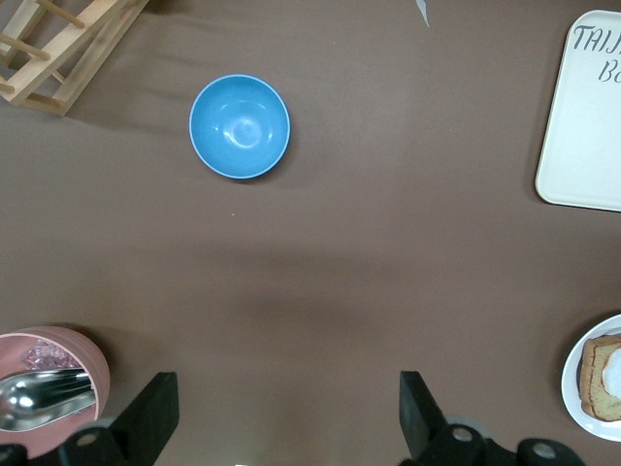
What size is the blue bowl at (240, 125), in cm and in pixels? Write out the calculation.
Physical size ≈ 13.4 cm
Edges: (239, 75), (239, 178)
Apparent size = 178 − 75 = 103 px
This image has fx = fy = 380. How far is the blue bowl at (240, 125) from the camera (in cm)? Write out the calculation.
Depth = focal length × physical size ÷ apparent size = 380 × 13.4 ÷ 103 = 49.4 cm
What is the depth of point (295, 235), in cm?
57.5
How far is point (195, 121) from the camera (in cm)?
50.3
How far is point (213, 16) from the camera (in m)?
0.521
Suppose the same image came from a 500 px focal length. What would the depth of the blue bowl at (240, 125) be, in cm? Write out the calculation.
Depth = focal length × physical size ÷ apparent size = 500 × 13.4 ÷ 103 = 65.0 cm
